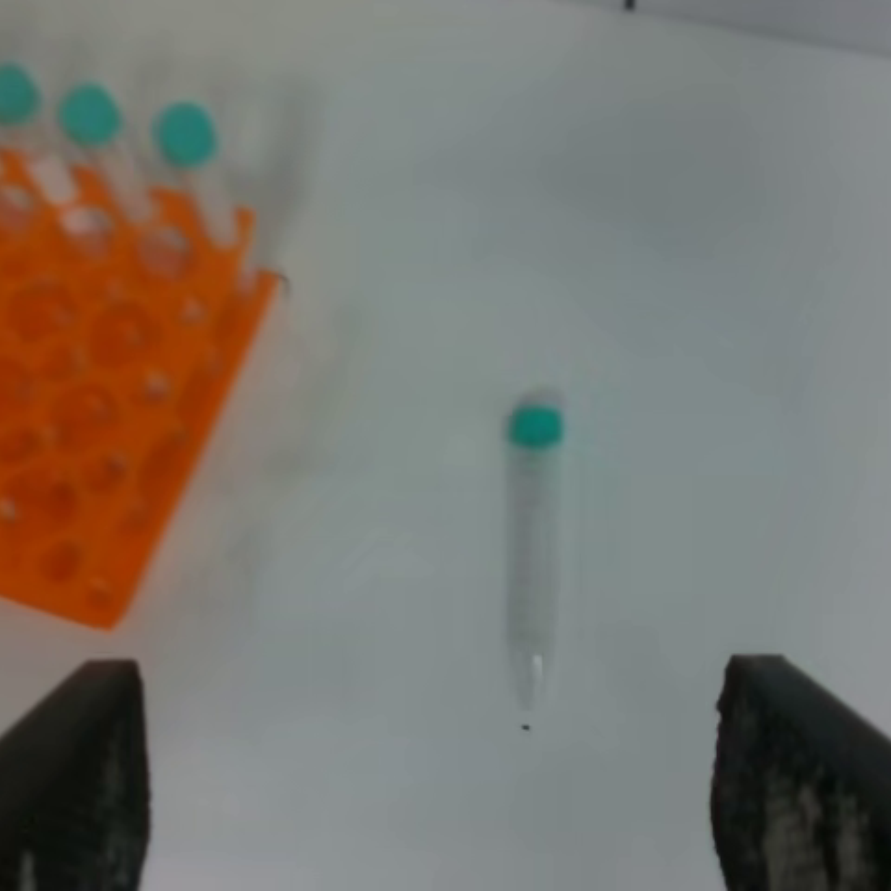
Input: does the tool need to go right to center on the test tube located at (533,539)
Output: Yes.
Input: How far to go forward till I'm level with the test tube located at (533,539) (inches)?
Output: 11.4 in more.
